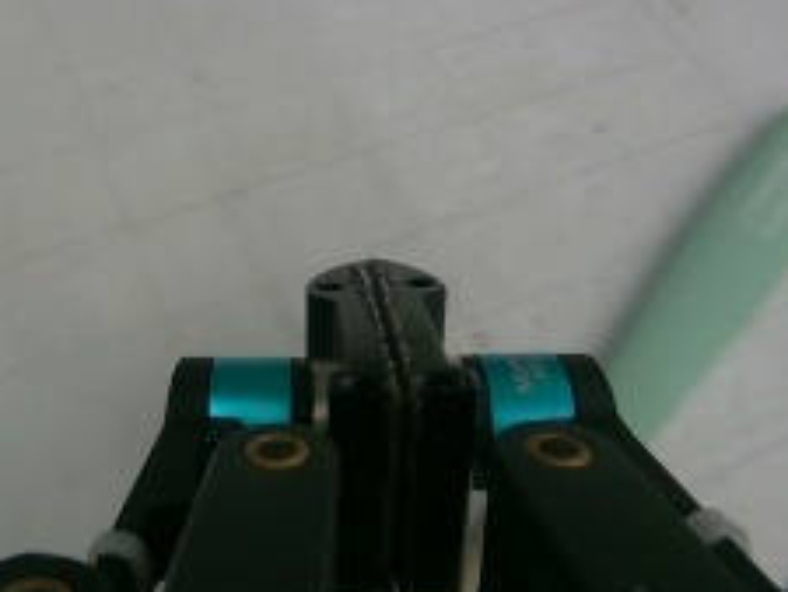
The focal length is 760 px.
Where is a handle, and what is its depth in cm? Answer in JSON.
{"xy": [737, 250], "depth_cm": 14.2}
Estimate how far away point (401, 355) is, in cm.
7.6
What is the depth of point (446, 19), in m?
0.166
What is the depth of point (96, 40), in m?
0.156
